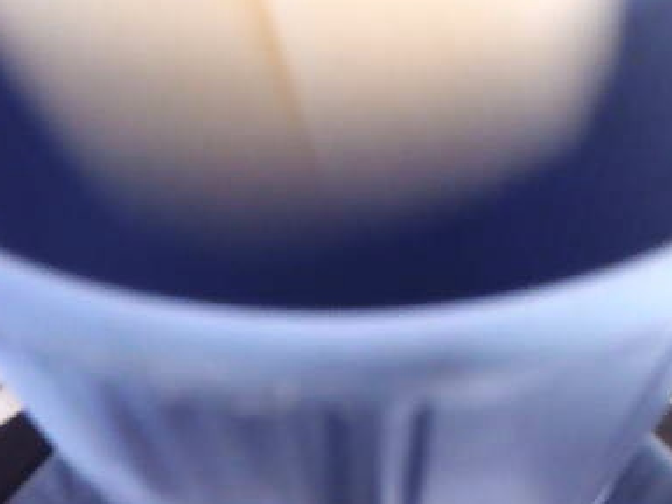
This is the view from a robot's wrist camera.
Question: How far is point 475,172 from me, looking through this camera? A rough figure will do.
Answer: 12 centimetres

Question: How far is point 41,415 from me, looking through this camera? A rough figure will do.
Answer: 7 centimetres

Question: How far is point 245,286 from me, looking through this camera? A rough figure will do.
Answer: 13 centimetres

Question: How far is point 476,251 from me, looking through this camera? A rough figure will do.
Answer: 12 centimetres

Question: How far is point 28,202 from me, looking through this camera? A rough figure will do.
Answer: 9 centimetres

